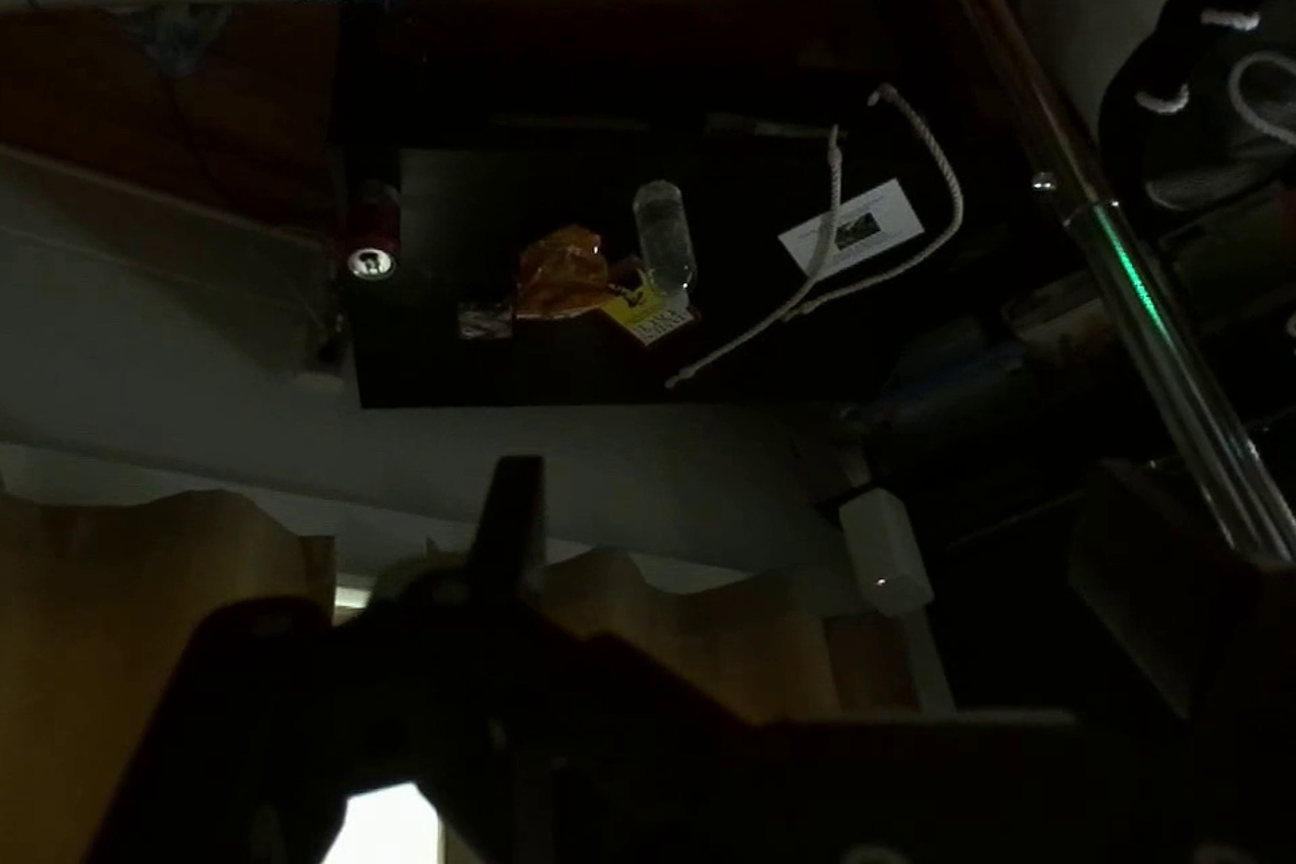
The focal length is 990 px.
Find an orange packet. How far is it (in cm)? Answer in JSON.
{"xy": [560, 274], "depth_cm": 127.7}
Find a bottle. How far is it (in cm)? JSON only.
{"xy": [665, 233], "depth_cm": 124.9}
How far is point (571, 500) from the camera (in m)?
1.707
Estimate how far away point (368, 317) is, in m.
1.396
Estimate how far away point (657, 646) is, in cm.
154.0
